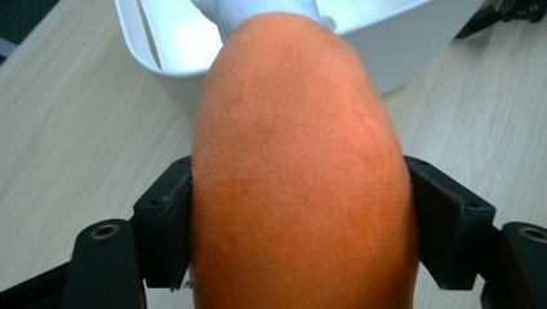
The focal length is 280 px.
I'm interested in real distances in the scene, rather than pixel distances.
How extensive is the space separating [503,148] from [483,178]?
4.0cm

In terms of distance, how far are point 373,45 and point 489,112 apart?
195 mm

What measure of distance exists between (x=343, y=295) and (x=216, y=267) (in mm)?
31

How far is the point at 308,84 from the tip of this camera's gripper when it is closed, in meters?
0.045

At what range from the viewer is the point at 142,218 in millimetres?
65

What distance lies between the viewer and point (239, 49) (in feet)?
0.278

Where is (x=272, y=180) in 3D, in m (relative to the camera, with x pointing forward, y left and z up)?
(0.068, 0.000, -0.006)

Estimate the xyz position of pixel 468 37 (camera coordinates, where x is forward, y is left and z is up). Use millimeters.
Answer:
(312, -220, 132)

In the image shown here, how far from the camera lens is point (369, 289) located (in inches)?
2.63

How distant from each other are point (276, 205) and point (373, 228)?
0.025 meters

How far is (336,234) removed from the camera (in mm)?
66

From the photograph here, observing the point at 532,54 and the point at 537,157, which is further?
the point at 532,54

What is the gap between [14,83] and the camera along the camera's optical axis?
32.5cm

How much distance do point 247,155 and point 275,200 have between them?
1.3 centimetres

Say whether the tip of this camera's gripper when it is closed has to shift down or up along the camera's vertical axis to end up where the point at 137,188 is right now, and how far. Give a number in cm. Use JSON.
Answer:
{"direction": "down", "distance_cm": 2.6}

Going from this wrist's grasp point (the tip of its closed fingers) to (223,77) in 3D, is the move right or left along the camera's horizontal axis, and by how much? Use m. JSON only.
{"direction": "left", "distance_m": 0.024}

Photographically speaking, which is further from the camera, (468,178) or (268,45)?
(468,178)

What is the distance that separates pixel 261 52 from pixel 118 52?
12.68 inches

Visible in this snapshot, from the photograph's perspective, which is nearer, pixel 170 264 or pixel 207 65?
pixel 170 264

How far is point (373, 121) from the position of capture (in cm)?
7.6

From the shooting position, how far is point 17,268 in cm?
26.1

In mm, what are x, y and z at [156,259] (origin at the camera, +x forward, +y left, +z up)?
(68, 28, -25)

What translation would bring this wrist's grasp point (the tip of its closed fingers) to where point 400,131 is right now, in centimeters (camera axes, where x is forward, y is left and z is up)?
(17.0, -11.9, 3.1)

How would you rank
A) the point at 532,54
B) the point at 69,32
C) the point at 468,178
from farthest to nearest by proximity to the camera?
the point at 69,32 > the point at 532,54 > the point at 468,178

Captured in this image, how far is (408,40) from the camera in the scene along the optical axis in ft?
0.616

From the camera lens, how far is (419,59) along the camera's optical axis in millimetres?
231

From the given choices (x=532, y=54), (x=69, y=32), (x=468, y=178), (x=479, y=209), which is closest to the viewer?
(x=479, y=209)
